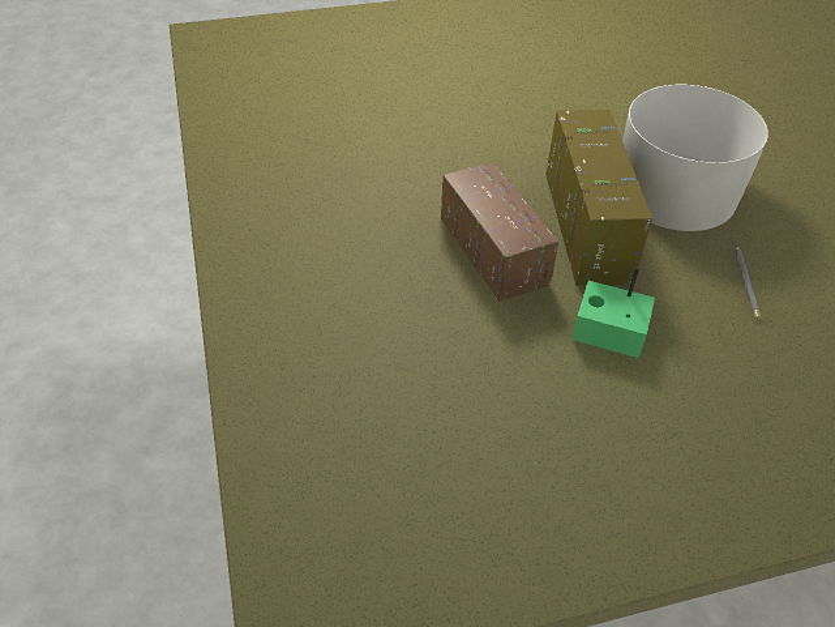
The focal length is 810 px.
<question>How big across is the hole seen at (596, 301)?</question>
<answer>18 mm</answer>
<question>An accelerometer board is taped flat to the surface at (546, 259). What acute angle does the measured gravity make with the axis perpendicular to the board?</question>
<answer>90°</answer>
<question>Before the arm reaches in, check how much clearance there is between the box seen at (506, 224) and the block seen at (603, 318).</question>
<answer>45 mm</answer>
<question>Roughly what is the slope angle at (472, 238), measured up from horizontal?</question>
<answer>90°</answer>
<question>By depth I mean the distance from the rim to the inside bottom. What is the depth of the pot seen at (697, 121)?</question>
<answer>106 mm</answer>
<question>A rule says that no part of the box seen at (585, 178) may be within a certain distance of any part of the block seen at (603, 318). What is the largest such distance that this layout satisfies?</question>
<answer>29 mm</answer>
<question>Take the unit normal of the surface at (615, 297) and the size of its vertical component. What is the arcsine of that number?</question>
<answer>90°</answer>
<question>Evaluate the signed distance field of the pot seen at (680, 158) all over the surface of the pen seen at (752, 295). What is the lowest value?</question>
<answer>42 mm</answer>
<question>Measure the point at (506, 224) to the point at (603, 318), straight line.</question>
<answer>156 mm</answer>
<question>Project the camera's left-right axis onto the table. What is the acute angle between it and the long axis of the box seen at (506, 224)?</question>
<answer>66°</answer>
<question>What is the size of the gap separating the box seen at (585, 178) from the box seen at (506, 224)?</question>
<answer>30 mm</answer>
